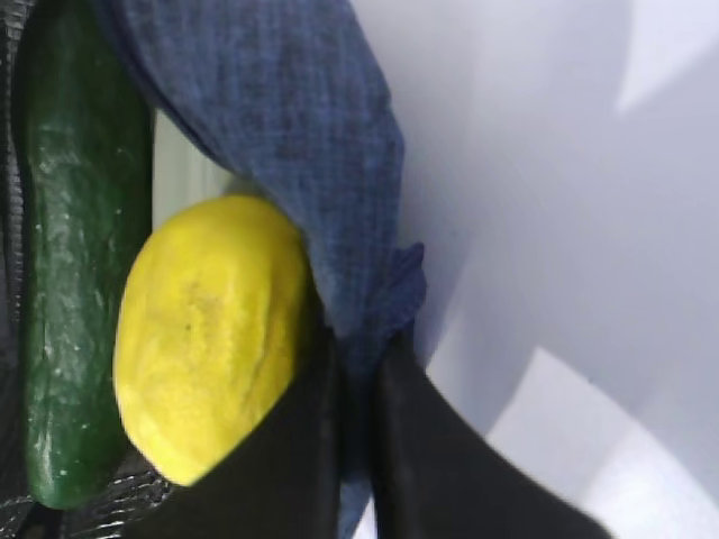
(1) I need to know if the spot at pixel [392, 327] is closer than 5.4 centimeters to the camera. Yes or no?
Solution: No.
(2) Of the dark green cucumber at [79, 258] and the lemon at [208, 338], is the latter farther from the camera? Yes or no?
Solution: No.
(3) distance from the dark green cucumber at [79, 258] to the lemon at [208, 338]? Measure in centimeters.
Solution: 8.0 centimeters.
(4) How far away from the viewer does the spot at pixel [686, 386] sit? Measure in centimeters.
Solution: 9.7 centimeters.
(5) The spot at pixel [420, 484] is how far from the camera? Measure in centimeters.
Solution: 6.6 centimeters.
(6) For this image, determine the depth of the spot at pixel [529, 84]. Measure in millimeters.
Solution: 123 millimeters.
